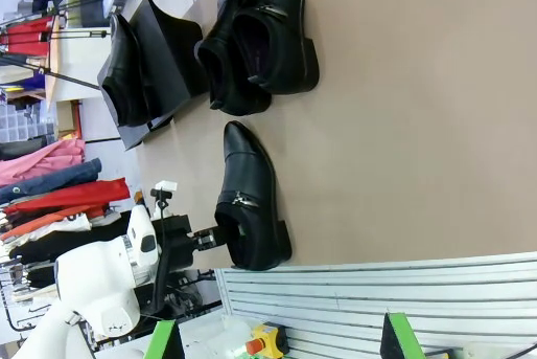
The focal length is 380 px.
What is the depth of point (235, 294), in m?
1.133
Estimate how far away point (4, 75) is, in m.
3.526
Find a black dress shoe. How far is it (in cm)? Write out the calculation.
Pixel: (247, 211)
Edges: (228, 123), (261, 269)
Size in pixels = √((261 − 228)² + (269 − 123)²) = 150 px
Actual size ≈ 26.5 cm
Distance from the camera = focal length × actual size ÷ size in pixels = 380 × 26.5 ÷ 150 = 67.1 cm
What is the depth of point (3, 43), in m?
2.980
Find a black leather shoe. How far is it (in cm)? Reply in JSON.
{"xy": [119, 79], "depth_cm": 72.8}
